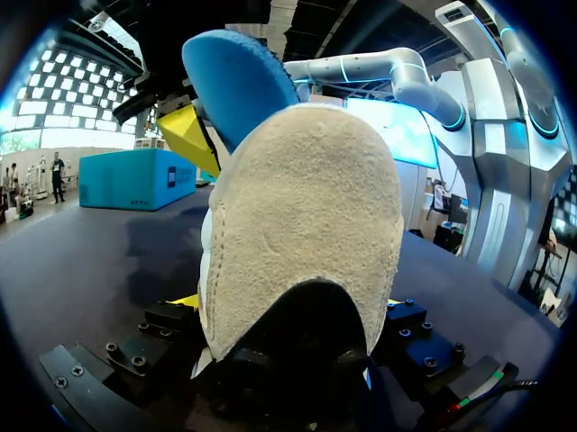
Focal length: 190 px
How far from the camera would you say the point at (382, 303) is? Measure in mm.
approximately 62mm
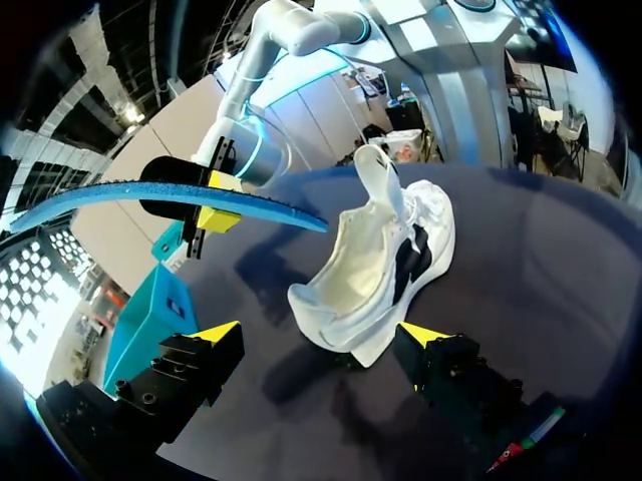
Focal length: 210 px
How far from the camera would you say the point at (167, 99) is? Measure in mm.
approximately 3572mm
